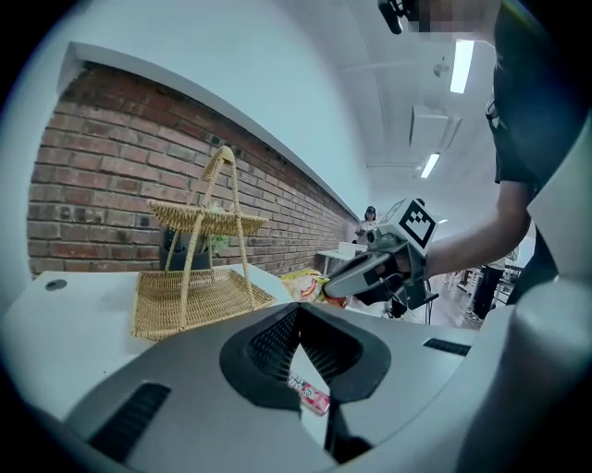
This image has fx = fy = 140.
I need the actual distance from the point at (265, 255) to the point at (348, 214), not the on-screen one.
approximately 2072 mm

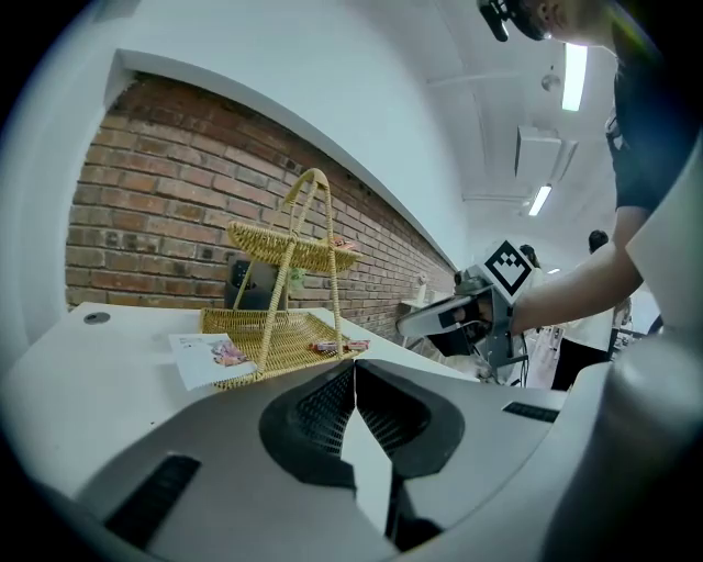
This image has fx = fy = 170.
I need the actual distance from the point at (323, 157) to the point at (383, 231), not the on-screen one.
approximately 636 mm

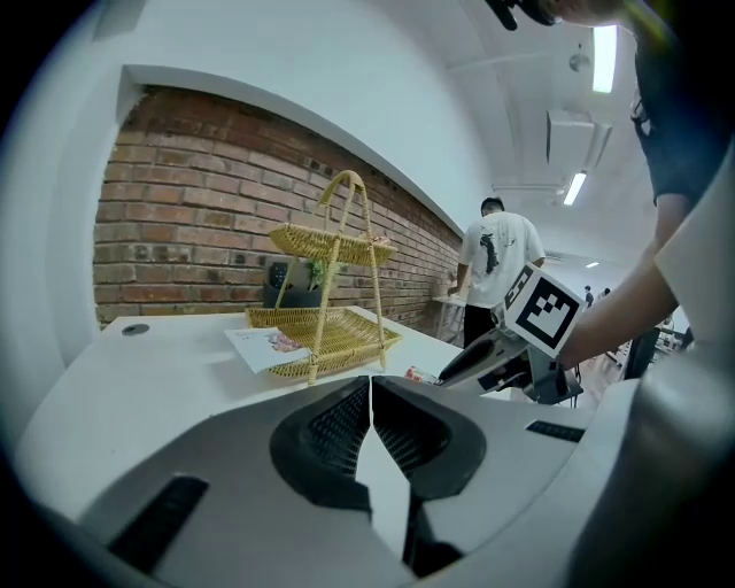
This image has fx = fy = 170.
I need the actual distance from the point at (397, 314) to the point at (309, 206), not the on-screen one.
approximately 888 mm

